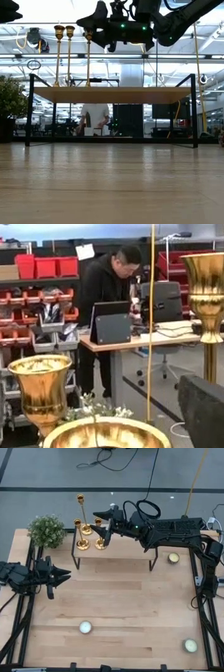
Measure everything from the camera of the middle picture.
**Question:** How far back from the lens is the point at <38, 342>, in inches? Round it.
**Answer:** 80 inches

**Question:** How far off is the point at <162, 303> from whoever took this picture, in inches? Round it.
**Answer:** 131 inches

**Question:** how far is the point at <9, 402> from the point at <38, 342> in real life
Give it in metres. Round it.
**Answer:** 0.45 metres

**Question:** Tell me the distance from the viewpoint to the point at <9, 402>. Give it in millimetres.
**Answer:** 2050 millimetres

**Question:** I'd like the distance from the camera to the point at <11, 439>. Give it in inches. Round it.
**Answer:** 83 inches

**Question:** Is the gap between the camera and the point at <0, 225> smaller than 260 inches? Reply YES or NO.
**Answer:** YES

